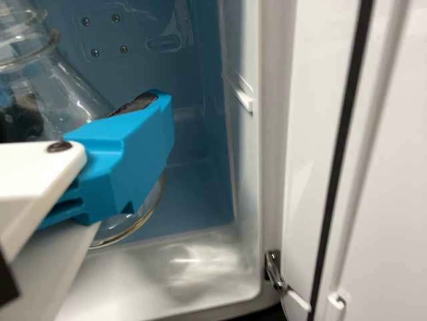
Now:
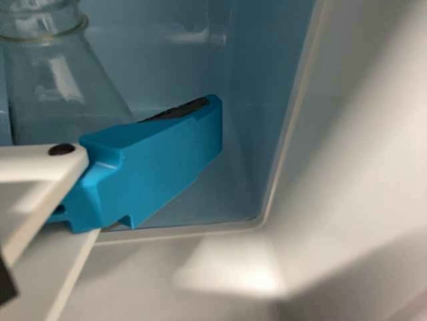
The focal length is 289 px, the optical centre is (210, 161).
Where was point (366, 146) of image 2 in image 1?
[245, 163]
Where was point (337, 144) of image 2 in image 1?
[241, 165]
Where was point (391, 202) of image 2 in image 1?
[252, 182]
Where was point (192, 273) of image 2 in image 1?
[194, 257]
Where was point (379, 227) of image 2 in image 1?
[253, 194]
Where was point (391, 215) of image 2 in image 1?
[253, 187]
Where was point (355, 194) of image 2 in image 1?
[247, 184]
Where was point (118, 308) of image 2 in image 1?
[152, 278]
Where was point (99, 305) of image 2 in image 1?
[141, 278]
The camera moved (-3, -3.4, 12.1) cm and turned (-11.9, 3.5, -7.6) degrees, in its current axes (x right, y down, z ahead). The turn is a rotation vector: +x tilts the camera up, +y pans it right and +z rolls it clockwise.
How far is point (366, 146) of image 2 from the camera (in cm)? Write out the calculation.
Match in image 1: (245, 163)
Lens distortion: small
Corrected for the turn = (245, 163) rotated by (11.9, -3.5, 7.6) degrees = (231, 106)
Shift in x = 231 − 366 = -135 px
Pixels from centre = 231 − 210 = 21 px
Depth = (focal length × move right − pixels from centre × move ahead) ÷ shift = (289 × (-3) − 21 × 12.1) ÷ (-135) = (-867 − 254.1) ÷ (-135) = -1121.1 ÷ (-135) = 8.3 cm
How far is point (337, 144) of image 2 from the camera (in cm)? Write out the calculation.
Match in image 1: (241, 165)
Lens distortion: small
Corrected for the turn = (241, 165) rotated by (11.9, -3.5, 7.6) degrees = (227, 108)
Shift in x = 227 − 337 = -110 px
Pixels from centre = 227 − 210 = 17 px
Depth = (focal length × move right − pixels from centre × move ahead) ÷ shift = (289 × (-3) − 17 × 12.1) ÷ (-110) = (-867 − 205.7) ÷ (-110) = -1072.7 ÷ (-110) = 9.8 cm
